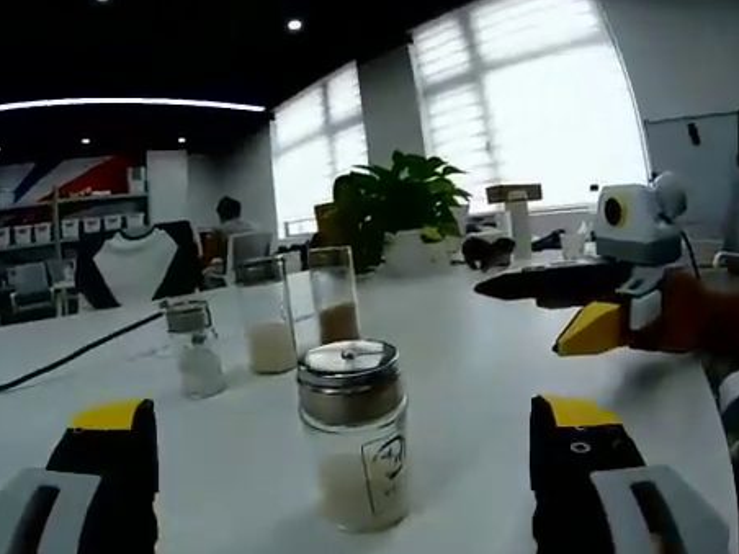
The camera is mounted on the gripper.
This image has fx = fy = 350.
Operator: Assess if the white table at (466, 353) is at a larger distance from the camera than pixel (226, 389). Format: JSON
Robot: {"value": true}
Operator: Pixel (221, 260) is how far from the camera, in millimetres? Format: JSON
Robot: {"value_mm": 2606}
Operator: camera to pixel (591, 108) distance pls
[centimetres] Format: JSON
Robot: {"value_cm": 173.0}
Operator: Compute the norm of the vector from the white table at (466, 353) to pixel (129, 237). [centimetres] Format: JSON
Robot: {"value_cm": 112.8}
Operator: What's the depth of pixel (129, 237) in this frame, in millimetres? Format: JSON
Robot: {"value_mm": 967}
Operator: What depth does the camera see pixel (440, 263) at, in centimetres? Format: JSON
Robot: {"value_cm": 94.1}
